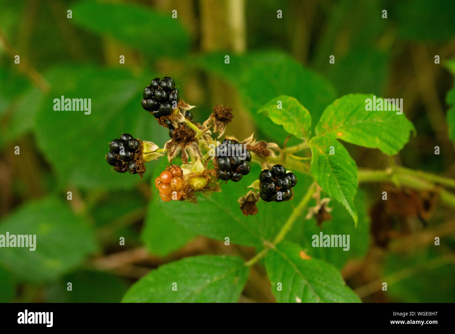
> Say whether the surface at column 425, row 203 sits closer to the lens than the thorny stem at column 285, row 226 does. Return JSON.
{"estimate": false}
> Say whether the leaf with spots at column 192, row 282 sits closer to the lens than the surface at column 307, row 221 does. Return JSON.
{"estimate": true}
> Depth of the surface at column 191, row 174 from the viewer? (Unit: inches) No need to be exact. Return JSON.
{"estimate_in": 7}
